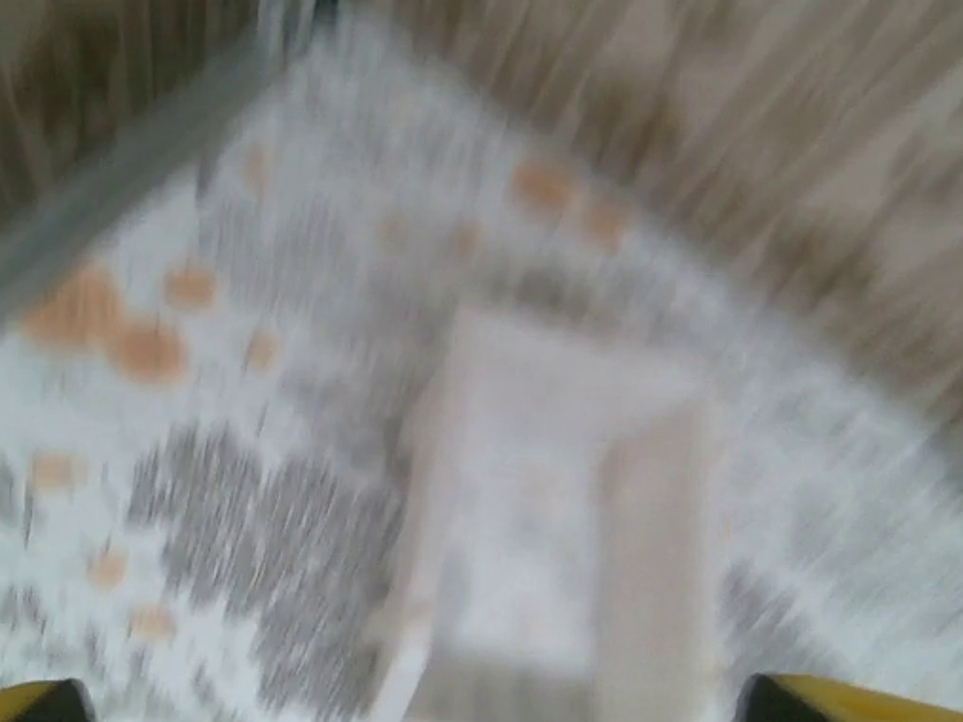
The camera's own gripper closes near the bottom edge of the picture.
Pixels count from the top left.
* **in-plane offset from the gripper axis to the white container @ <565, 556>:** Right by 7.6cm; down by 13.1cm.
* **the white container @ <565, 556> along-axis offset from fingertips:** 22.4cm.
